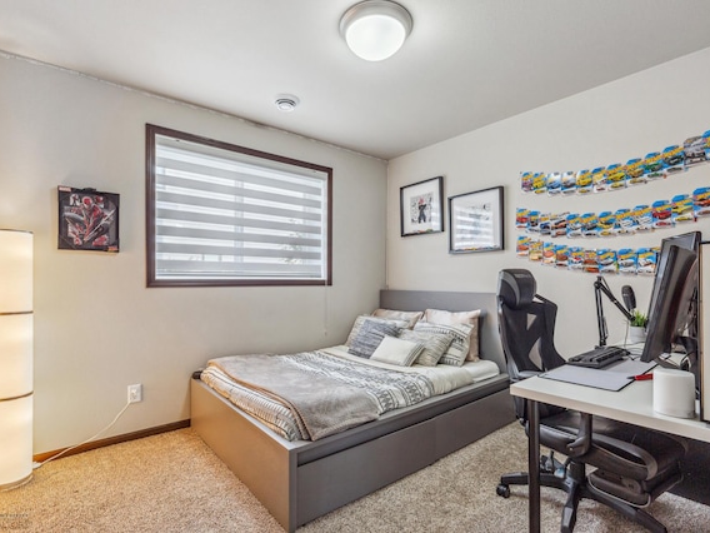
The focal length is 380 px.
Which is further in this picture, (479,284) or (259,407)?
(479,284)

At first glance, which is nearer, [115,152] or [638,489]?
[638,489]

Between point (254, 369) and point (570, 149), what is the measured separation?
2.82 meters

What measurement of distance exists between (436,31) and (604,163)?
1.53 meters

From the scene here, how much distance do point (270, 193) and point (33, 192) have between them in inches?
65.3

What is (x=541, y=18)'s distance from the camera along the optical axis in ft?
6.62

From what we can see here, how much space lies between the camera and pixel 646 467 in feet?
4.53

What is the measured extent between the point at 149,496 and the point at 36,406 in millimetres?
1036

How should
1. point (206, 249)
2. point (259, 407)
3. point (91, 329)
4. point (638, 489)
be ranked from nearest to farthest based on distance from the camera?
1. point (638, 489)
2. point (259, 407)
3. point (91, 329)
4. point (206, 249)

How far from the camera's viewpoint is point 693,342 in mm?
1467

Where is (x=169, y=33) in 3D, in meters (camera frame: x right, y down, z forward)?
(-1.03, -1.30, 2.14)

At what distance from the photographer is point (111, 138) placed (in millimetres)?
2683

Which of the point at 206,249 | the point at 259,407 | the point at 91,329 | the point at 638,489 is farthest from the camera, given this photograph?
the point at 206,249

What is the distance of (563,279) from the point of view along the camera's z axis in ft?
9.45

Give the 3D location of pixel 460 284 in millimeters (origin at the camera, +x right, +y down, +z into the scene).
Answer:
(991, 171, 3600)

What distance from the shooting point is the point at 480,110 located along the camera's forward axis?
312 centimetres

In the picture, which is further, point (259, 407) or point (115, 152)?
point (115, 152)

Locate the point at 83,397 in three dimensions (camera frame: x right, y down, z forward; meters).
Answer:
(-1.80, 0.86, 2.54)

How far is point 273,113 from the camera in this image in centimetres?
315

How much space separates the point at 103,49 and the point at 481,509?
3285 mm

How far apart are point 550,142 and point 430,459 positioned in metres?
2.48

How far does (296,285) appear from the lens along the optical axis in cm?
359

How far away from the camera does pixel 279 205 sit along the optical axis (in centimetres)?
352
